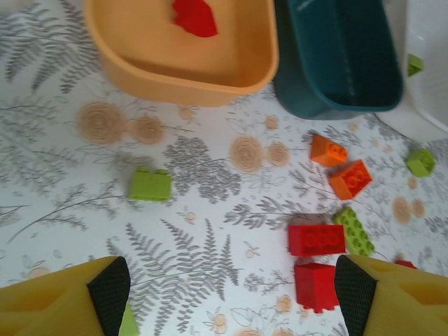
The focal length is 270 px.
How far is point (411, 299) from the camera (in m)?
0.061
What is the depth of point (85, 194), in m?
0.225
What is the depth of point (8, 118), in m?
0.212
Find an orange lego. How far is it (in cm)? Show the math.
Position in the image: (327, 153)
Edge pixels: (311, 145), (345, 161)
Apparent size = √((345 − 311)² + (161 − 145)²) = 38 px
Real size ≈ 4.4 cm
Distance from the camera = focal length × real size ÷ apparent size = 270 × 4.4 ÷ 38 = 31.3 cm
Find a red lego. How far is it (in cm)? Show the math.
Position in the image: (310, 241)
Edge pixels: (317, 225), (317, 255)
Apparent size = 255 − 225 = 30 px
Real size ≈ 3.1 cm
Distance from the camera = focal length × real size ÷ apparent size = 270 × 3.1 ÷ 30 = 27.9 cm
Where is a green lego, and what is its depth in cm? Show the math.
Position in the image: (421, 161)
Edge pixels: (412, 151), (430, 174)
Apparent size = √((430 − 412)² + (174 − 151)²) = 29 px
Real size ≈ 4.2 cm
Distance from the camera = focal length × real size ÷ apparent size = 270 × 4.2 ÷ 29 = 39.1 cm
